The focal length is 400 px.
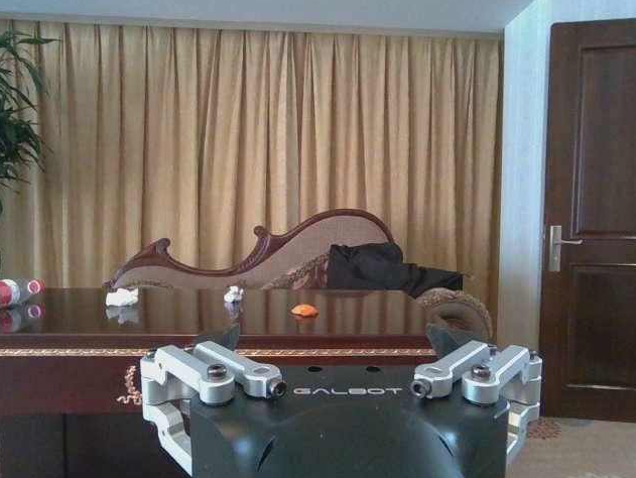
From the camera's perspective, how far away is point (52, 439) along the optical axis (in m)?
1.07

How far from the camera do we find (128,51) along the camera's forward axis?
2721 mm

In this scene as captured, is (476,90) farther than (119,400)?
Yes

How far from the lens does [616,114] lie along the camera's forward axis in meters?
1.95

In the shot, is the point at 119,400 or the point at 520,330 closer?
the point at 119,400

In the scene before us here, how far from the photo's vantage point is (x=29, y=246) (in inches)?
107.38

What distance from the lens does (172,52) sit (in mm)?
2748

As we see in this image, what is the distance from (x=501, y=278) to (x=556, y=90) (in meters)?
1.13

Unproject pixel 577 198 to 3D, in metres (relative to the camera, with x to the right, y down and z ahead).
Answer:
(1.310, -0.206, 1.990)

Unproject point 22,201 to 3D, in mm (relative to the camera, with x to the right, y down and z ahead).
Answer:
(-2057, -263, 2711)

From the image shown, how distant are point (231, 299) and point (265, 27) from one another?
2.40 m

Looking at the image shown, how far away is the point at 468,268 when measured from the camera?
117.07 inches

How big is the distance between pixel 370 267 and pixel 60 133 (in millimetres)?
2415

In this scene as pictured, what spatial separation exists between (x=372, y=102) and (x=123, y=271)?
79.47 inches

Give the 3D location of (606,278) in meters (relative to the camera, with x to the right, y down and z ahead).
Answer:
(1.453, 0.201, 1.982)

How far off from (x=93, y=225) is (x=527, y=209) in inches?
111.02

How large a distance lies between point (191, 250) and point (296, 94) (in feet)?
4.42

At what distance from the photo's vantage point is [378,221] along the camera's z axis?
2364 millimetres

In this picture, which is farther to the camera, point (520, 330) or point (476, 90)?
point (476, 90)

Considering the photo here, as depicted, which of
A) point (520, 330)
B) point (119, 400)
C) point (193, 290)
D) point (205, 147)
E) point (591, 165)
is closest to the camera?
point (119, 400)

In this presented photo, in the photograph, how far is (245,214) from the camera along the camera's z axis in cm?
283.5

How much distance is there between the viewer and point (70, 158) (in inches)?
107.28

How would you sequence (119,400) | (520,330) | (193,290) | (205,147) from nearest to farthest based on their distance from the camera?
(119,400)
(193,290)
(520,330)
(205,147)
